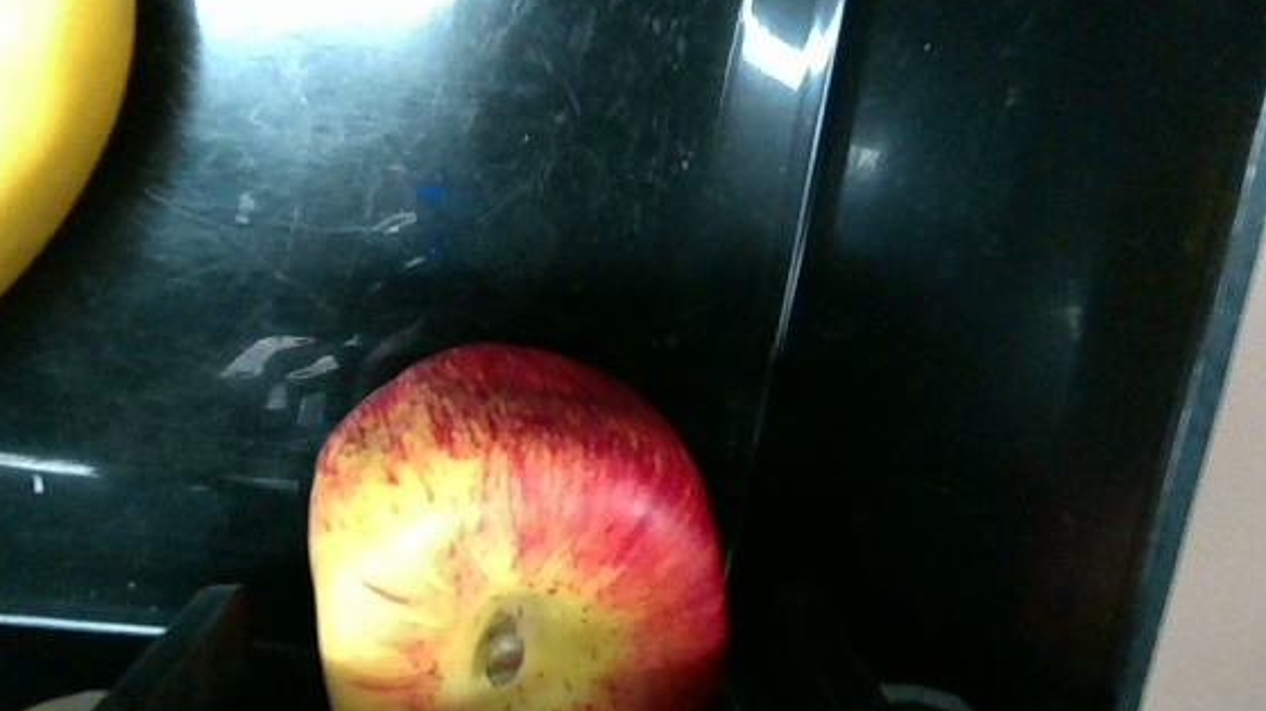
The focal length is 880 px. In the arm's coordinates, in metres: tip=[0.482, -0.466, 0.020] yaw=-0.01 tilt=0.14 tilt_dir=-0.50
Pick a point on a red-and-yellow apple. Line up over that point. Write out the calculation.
Red-and-yellow apple: pixel (519, 587)
Going straight down, the gripper lands at: (513, 602)
Gap right in the picture ≈ 0.000 m
Gap up in the picture ≈ 0.022 m
Picture right, in the arm's axes = (cos(yaw), sin(yaw)) = (cos(-0.01), sin(-0.01)) = (1.000, -0.010)
Picture up, in the arm's axes = (-sin(yaw), cos(yaw)) = (0.010, 1.000)
Move = gap right × picture right + gap up × picture up = 0.000 × (1.000, -0.010) + 0.022 × (0.010, 1.000) = (0.000, 0.022) m
Target = tip + move = (0.482, -0.466) + (0.000, 0.022) = (0.482, -0.444) m
Distance to move = √(0.000² + 0.022²) = 0.022 m
Lined up to begin with (within 0.02 m)? 0.022 ≥ 0.02, so no
